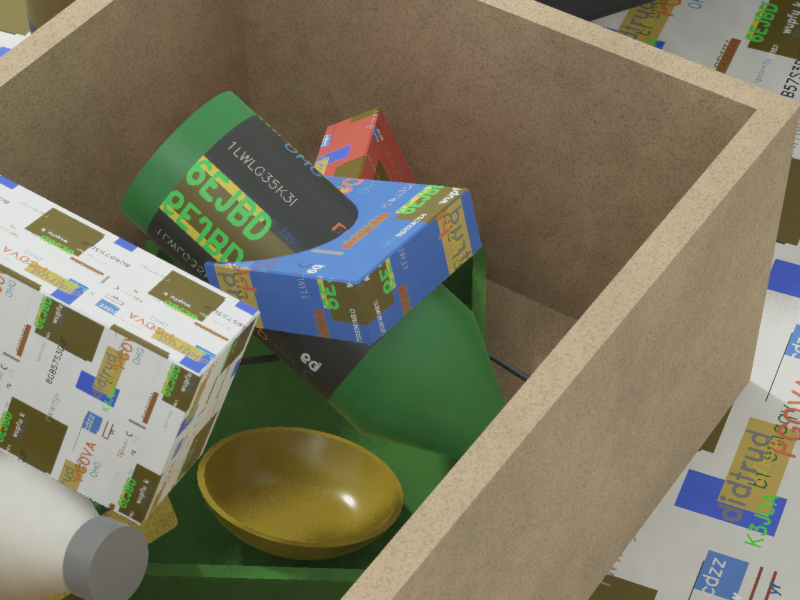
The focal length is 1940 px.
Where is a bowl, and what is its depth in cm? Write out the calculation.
Position in the image: (299, 492)
Edge pixels: (202, 493), (402, 493)
Size in pixels = 402 − 202 = 200 px
True size ≈ 8.8 cm
Depth = focal length × true size / size in pixels = 1940 × 8.8 / 200 = 85.4 cm
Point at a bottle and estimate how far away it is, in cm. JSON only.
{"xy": [291, 209], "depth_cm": 77.1}
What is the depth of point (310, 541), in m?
0.839
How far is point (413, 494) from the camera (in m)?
0.874
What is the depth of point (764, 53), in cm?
111.5
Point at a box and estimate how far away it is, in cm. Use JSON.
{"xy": [361, 263], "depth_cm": 74.7}
